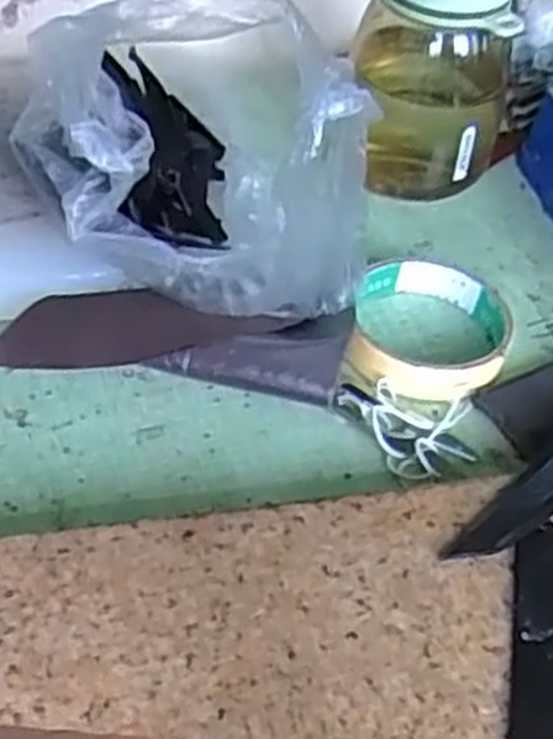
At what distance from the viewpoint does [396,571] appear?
0.36m

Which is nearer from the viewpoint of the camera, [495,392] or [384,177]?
[495,392]

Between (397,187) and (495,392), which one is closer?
(495,392)

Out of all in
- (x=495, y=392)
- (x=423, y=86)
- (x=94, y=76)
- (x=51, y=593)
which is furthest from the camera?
(x=423, y=86)

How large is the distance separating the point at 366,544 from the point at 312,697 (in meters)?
0.07

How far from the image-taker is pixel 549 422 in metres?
0.44

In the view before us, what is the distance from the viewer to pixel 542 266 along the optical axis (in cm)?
56.0

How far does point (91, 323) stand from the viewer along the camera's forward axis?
45.5 cm

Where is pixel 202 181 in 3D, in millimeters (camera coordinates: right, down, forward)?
(-41, -99, 518)

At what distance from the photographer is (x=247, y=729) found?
1.009 ft

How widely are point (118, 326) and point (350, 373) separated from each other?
4.49 inches

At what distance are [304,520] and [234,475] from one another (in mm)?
54

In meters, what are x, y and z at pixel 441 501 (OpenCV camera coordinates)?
(0.068, 0.055, 0.390)

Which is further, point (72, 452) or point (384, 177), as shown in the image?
point (384, 177)

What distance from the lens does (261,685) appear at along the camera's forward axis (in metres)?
0.32

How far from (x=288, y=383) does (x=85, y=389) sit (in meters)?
0.10

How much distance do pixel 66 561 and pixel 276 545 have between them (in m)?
0.08

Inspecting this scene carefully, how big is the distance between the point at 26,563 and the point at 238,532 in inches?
3.25

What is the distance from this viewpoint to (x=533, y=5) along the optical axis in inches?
27.69

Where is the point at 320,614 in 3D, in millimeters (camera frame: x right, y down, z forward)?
(16, 91, 344)

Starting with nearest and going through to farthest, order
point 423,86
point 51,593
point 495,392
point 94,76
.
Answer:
point 51,593 < point 94,76 < point 495,392 < point 423,86

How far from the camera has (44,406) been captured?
1.413 ft

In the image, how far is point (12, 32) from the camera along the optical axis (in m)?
0.60
